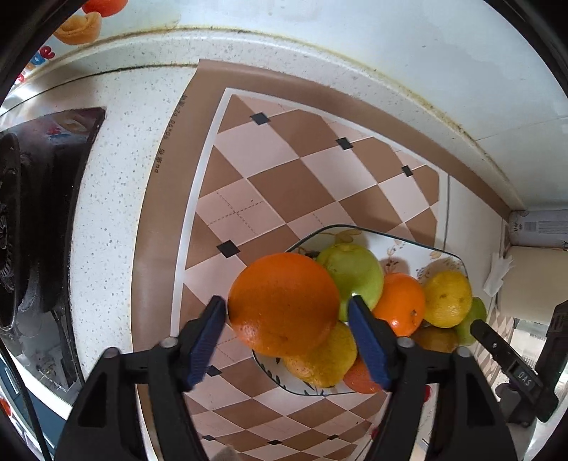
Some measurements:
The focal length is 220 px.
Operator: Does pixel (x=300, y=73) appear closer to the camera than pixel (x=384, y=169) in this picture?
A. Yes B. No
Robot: A.
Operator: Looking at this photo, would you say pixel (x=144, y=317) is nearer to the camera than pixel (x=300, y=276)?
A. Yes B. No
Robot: B.
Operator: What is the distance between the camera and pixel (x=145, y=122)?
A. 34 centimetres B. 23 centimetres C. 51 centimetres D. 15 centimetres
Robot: D.
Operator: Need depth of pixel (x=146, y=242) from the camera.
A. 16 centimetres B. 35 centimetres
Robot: A.
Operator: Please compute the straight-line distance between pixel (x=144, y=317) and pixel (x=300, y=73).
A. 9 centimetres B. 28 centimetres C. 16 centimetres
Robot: B.
